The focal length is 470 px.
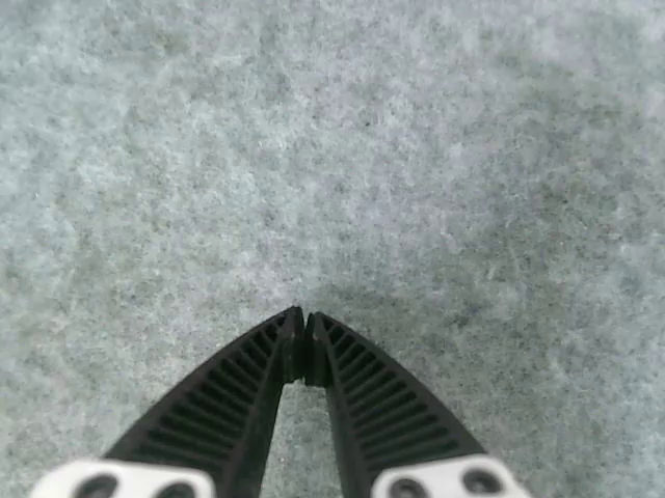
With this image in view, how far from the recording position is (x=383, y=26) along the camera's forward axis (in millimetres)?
148

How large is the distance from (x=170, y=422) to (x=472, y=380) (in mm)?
90

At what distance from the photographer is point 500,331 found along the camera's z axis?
142 millimetres

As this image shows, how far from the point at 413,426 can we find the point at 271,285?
0.211 ft

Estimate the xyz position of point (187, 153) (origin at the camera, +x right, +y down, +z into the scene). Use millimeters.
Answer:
(-41, -27, 140)

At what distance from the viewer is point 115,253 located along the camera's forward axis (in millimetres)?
136

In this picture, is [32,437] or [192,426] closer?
[192,426]

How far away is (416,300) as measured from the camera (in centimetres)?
14.0

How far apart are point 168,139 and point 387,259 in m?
0.074

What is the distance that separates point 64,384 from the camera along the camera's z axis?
0.430 feet

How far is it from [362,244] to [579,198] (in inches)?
2.74

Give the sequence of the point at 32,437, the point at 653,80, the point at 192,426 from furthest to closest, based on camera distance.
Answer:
the point at 653,80
the point at 32,437
the point at 192,426

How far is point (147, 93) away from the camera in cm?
14.1

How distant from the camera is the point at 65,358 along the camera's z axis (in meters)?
0.132

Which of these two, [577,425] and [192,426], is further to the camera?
[577,425]

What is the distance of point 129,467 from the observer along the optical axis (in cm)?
7.2

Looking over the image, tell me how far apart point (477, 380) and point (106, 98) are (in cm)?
13.7

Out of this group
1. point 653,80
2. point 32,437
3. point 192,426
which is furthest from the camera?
point 653,80

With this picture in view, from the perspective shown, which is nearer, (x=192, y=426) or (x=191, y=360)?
(x=192, y=426)

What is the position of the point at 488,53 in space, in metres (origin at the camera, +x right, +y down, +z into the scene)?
(0.051, -0.060, 0.149)

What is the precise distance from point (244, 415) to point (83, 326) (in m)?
0.068

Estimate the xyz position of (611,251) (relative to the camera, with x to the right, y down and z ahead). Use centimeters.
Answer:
(8.8, 0.3, 14.7)

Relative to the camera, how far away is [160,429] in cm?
8.3
